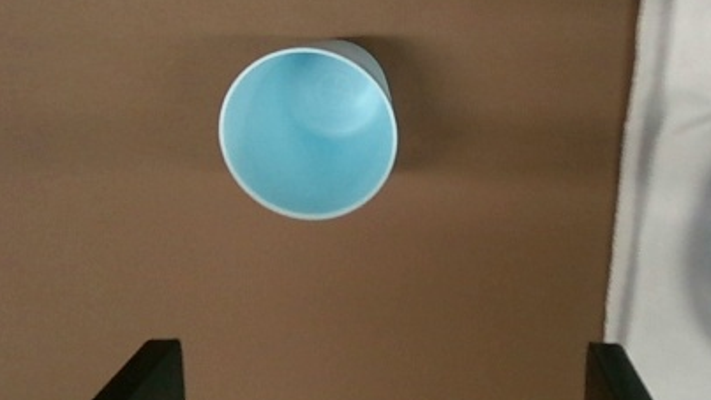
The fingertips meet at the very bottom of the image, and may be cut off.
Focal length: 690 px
[INFO] the blue cup near (306, 124) axial distance ahead of gripper (centimetres): 21.1
[INFO] shift to point the jaws at the blue cup near (306, 124) (centimetres; use signs: + is right and down): -5.6, -4.4
